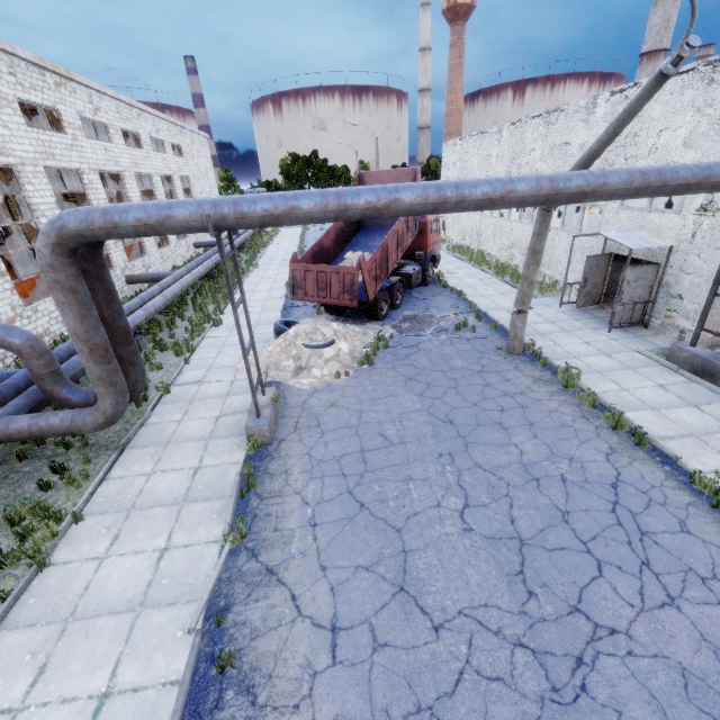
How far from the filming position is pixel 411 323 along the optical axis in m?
14.9

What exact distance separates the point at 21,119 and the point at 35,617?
19379mm

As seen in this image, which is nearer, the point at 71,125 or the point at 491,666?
the point at 491,666

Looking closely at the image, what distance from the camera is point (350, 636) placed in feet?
16.0

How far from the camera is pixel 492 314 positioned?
1548cm

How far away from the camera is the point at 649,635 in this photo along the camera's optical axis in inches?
184

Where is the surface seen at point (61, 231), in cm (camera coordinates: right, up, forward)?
(-519, 224, 625)

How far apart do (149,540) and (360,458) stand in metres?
4.22

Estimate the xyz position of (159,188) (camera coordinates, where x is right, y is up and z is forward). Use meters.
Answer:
(-15.47, 13.22, 27.73)

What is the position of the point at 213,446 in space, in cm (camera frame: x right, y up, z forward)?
(-354, -208, 869)

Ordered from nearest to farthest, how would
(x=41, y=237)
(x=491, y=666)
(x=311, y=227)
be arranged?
(x=491, y=666)
(x=41, y=237)
(x=311, y=227)

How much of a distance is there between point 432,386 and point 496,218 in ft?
58.1

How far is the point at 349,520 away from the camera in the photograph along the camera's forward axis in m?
6.55

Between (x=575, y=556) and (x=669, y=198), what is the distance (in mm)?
23613

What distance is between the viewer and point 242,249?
3500 cm

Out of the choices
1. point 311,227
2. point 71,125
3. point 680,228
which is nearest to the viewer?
point 680,228

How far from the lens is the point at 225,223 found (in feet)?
21.4

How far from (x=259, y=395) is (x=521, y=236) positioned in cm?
1834

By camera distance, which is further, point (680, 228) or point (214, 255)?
point (214, 255)

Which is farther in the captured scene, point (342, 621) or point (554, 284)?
point (554, 284)

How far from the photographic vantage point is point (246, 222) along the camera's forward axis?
21.5 feet

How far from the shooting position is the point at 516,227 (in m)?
21.2

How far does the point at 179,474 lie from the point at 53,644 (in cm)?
324
